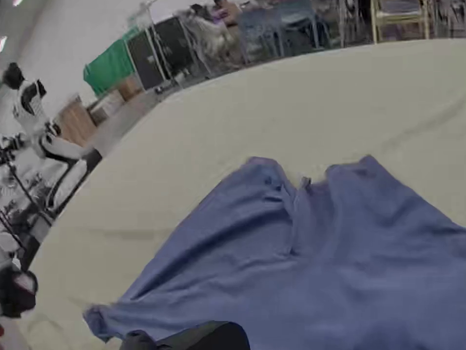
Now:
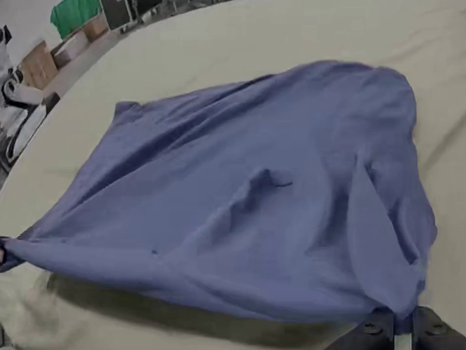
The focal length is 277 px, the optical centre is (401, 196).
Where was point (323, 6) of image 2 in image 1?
[358, 66]
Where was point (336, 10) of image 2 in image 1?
[373, 70]
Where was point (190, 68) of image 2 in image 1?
[239, 138]
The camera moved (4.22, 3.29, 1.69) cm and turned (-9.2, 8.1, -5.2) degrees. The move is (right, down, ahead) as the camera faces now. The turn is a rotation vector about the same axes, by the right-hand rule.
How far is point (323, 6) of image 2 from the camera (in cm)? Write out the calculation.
Match in image 1: (358, 66)
Lens distortion: too large to triangulate
Depth ≈ 78.1 cm
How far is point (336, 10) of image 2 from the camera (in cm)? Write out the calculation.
Match in image 1: (373, 70)
Lens distortion: too large to triangulate
Depth ≈ 74.2 cm
